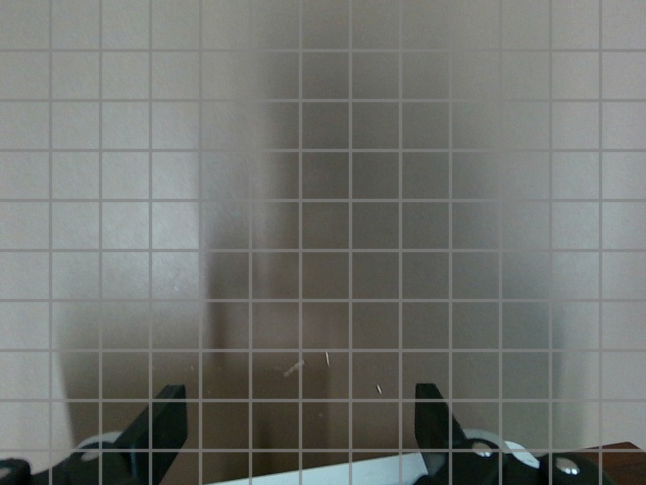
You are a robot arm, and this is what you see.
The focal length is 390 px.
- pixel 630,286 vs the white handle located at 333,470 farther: Pixel 630,286.
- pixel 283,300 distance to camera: 0.264 m.
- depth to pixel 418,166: 0.267 m.
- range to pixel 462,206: 0.276 m.
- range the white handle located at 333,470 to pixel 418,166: 0.190 m.
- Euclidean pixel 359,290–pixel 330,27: 0.171 m.
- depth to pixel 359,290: 0.273 m.
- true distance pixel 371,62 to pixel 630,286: 0.272 m.
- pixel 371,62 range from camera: 0.250 m.
